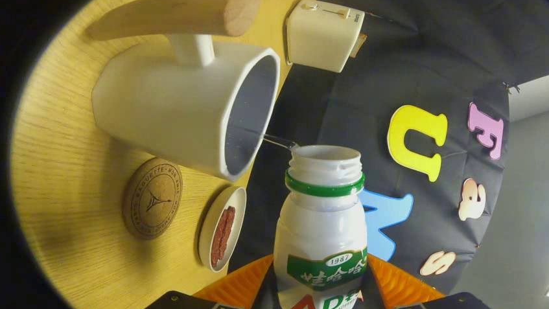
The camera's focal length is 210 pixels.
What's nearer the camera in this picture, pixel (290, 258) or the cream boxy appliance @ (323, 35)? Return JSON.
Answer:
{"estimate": "pixel (290, 258)"}
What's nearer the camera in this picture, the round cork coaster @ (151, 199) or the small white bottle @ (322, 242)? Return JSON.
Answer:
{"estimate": "small white bottle"}
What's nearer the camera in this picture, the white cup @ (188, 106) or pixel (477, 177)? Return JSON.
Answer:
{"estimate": "white cup @ (188, 106)"}
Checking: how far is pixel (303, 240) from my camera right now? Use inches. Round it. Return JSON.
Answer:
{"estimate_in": 4}
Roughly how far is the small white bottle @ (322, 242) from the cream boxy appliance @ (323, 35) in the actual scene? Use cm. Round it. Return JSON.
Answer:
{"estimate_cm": 47}
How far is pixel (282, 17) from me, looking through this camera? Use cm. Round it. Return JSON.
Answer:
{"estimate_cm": 36}
